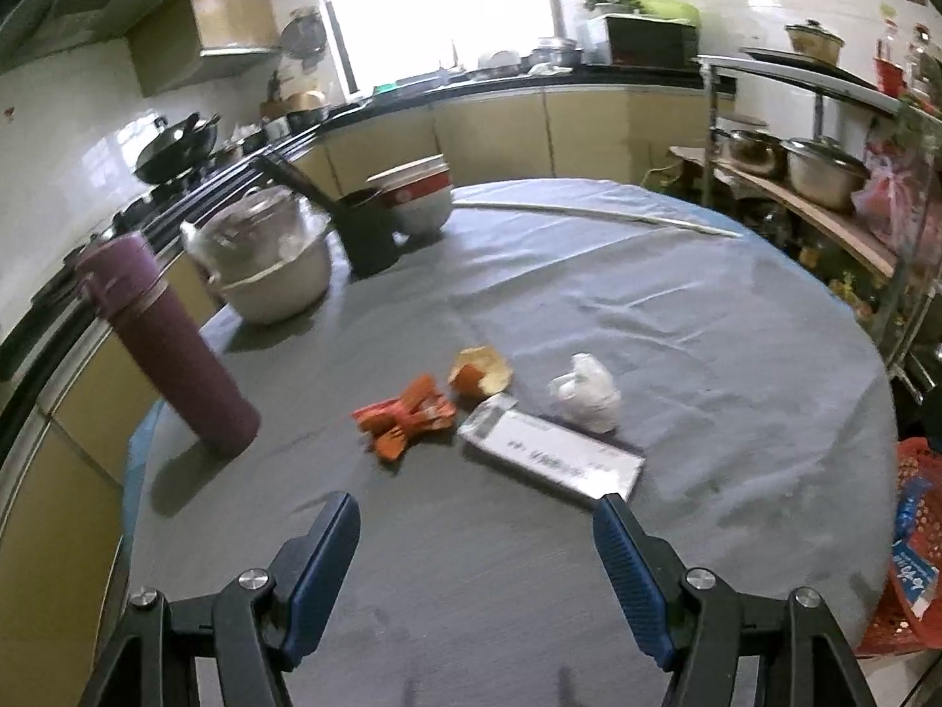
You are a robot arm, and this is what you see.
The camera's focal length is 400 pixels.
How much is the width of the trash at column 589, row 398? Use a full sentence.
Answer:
The real width of the trash at column 589, row 398 is roughly 4.8 cm.
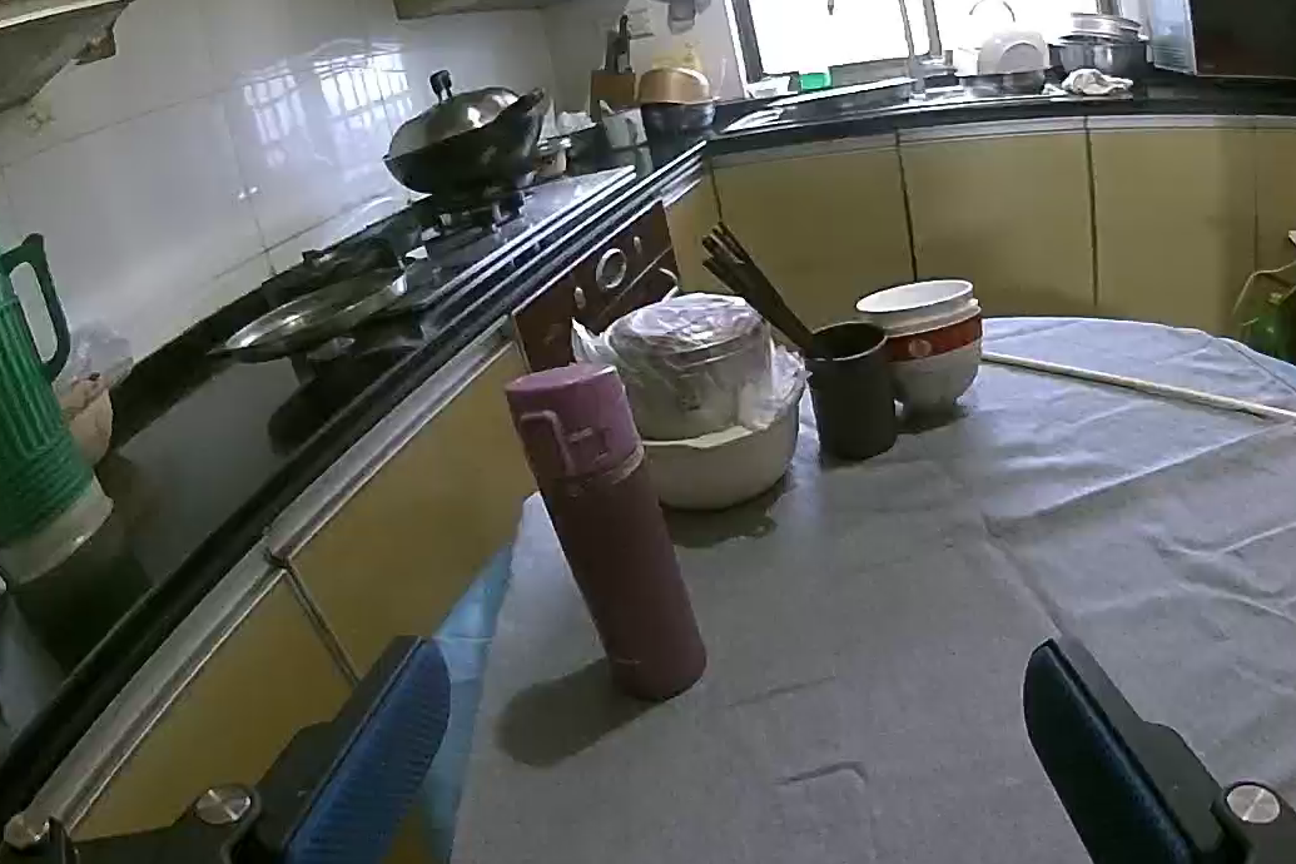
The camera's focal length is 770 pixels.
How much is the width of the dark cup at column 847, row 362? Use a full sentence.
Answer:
The real width of the dark cup at column 847, row 362 is roughly 7.1 cm.
